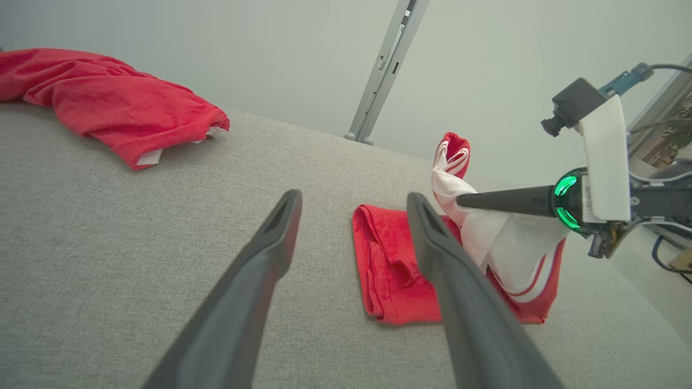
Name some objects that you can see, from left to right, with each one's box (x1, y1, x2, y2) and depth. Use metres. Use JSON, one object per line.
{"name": "red cloth", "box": [0, 49, 229, 170], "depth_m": 0.263}
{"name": "red cloth", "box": [352, 205, 564, 325], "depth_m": 0.254}

